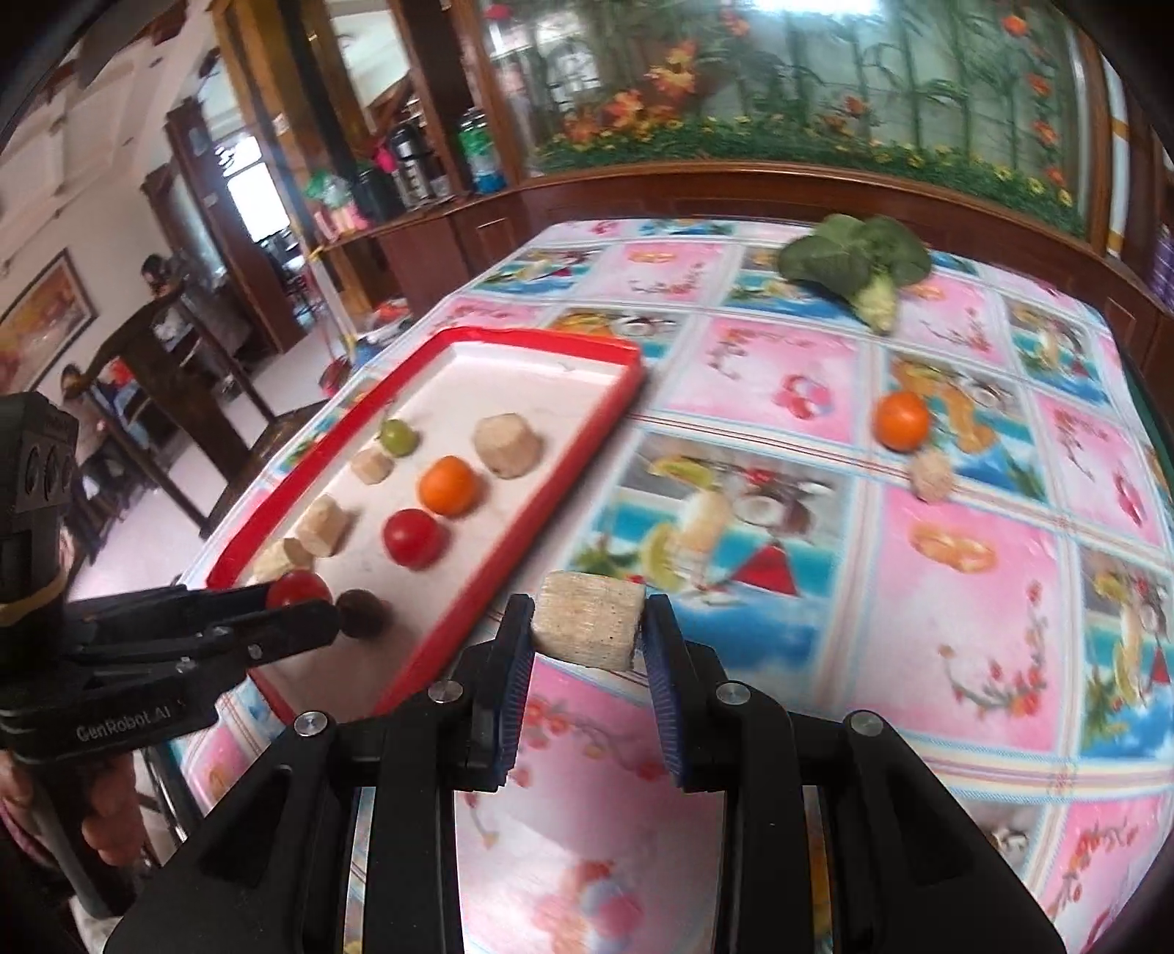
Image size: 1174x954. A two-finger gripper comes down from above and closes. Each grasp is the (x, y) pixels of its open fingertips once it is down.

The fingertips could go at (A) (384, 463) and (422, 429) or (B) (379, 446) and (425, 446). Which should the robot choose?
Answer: B

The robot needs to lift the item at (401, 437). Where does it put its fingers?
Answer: [[375, 437], [427, 459]]

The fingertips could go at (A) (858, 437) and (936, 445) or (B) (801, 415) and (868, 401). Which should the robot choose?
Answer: A

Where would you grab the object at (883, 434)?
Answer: [[849, 421], [943, 448]]

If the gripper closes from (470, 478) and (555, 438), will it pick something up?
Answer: Yes

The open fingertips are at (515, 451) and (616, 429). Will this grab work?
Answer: No

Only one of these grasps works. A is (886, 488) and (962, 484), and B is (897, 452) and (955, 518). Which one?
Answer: A

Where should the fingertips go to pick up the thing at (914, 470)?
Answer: [[892, 485], [957, 487]]

